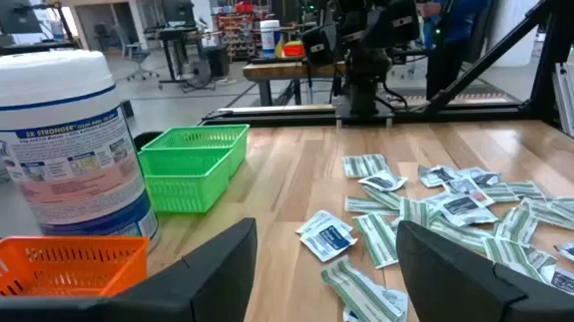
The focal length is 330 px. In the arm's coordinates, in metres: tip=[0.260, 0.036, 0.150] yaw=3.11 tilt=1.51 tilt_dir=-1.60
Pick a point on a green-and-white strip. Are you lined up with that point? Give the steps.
Green-and-white strip: at (362, 297)
Spot straight below the gripper: below the picture
Error right in the picture: about 0.031 m
Error up in the picture: about 0.133 m
Picture right, in the arm's axes = (cos(yaw), sin(yaw)) = (cos(3.11), sin(3.11)) = (-1.000, 0.032)
Picture up, in the arm's axes = (-sin(yaw), cos(yaw)) = (-0.032, -1.000)
Move = error right * picture right + error up * picture up = 0.031 * (-1.000, 0.032) + 0.133 * (-0.032, -1.000) = (-0.035, -0.132) m
Target = tip + move = (0.260, 0.036) + (-0.035, -0.132) = (0.225, -0.096) m
Length of the move = sqrt((-0.035)^2 + (-0.132)^2) = 0.137 m
Lined up (within 0.02 m)? 0.137 >= 0.02, so no
